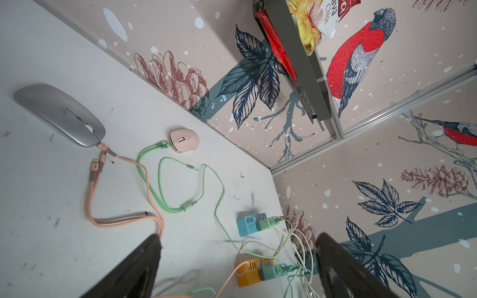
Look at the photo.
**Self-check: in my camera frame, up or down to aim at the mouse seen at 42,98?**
up

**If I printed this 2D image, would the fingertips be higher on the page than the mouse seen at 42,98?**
No

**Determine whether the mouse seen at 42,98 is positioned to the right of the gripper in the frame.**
No

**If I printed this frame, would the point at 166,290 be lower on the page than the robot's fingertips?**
Yes

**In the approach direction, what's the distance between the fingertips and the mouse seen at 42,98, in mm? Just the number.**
188

